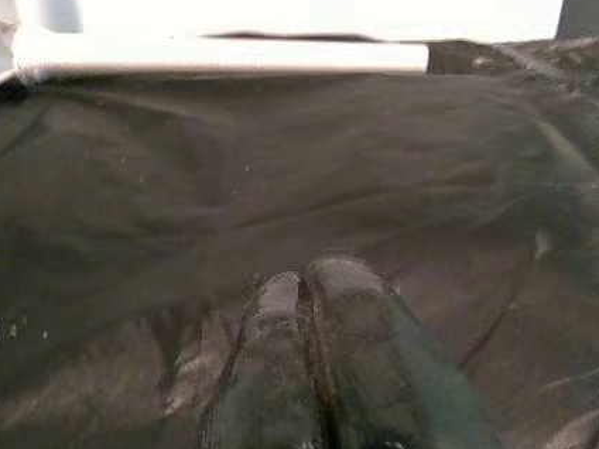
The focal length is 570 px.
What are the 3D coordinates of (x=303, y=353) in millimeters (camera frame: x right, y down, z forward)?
(0, 16, 71)

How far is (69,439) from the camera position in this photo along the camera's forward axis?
0.181m

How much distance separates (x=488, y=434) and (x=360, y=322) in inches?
0.73

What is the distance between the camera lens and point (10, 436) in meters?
0.179

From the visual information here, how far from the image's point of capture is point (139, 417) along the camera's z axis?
0.192 metres

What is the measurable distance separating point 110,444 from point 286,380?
0.466 feet

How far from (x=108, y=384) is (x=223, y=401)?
154mm

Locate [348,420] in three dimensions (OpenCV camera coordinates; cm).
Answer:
(0.5, 2.1, 6.1)

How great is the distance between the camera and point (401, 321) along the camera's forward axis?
0.072 metres

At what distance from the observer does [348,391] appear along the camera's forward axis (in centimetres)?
6.3

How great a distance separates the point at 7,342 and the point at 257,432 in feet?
0.612

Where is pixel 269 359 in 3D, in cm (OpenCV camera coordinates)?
(-0.4, 1.6, 6.8)

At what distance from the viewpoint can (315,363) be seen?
0.070 meters

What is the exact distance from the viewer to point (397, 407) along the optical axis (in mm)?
60

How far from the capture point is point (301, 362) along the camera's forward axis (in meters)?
0.069

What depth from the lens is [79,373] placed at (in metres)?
0.203

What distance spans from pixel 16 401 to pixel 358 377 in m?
0.168
